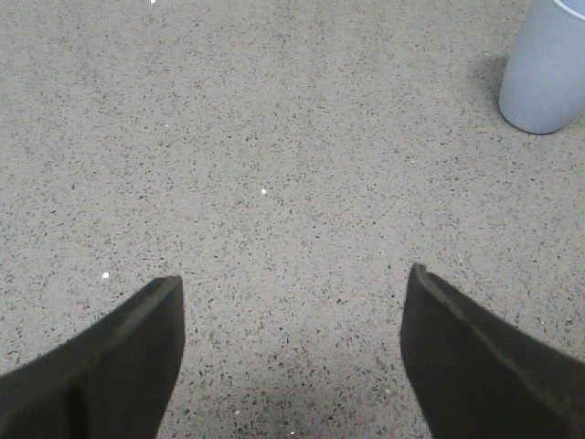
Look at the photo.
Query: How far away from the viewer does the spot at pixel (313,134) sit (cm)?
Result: Around 34.9cm.
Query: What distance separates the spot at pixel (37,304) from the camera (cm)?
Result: Roughly 26.7cm from the viewpoint.
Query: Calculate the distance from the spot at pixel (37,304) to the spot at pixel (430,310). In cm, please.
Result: Best guess: 25.0cm.
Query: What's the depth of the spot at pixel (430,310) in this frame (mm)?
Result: It's roughly 100mm from the lens.
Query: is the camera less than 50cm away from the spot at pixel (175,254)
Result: yep
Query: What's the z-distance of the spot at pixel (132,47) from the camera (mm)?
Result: I'd say 402mm.
